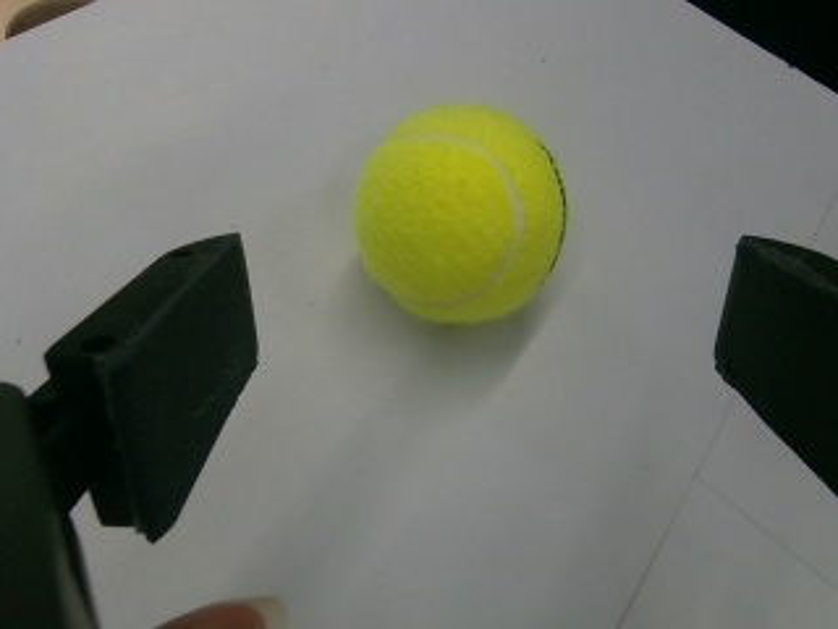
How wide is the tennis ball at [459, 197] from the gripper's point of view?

60 mm

